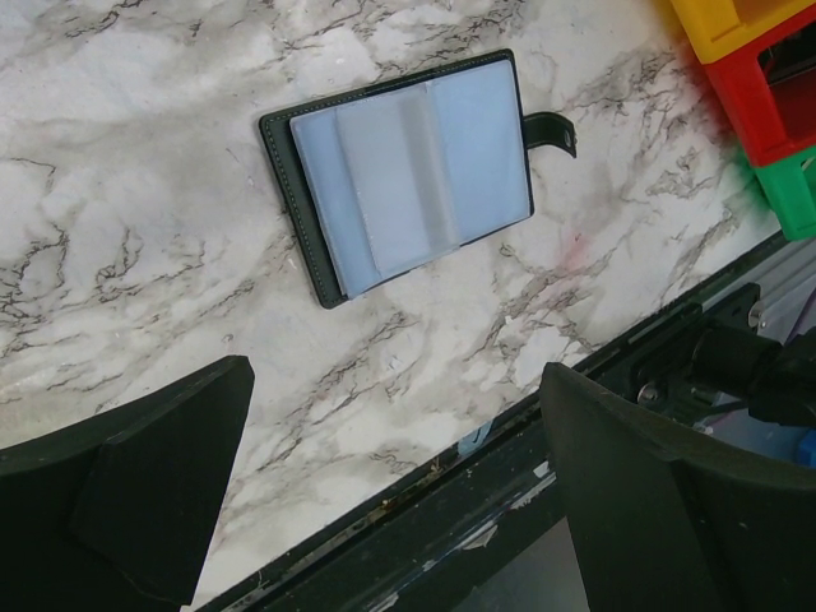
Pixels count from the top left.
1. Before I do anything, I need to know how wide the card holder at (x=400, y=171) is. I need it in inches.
3.9 in
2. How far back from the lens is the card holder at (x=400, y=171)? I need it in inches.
10.7 in
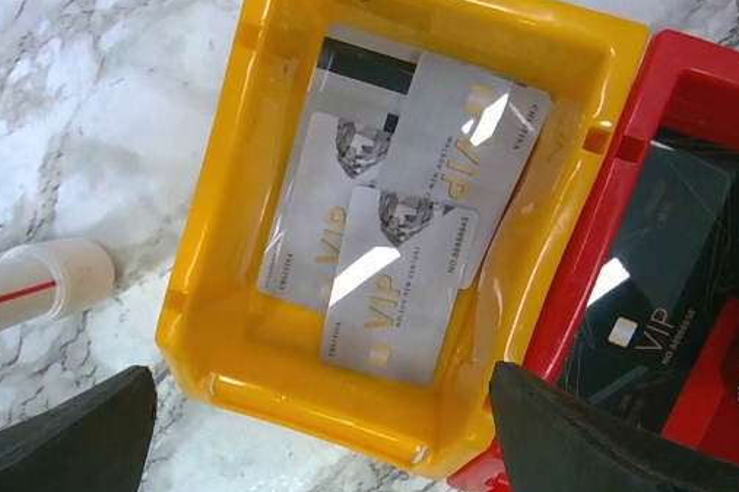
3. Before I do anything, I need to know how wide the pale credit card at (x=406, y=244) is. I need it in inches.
2.1 in
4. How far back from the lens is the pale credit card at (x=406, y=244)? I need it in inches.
9.7 in
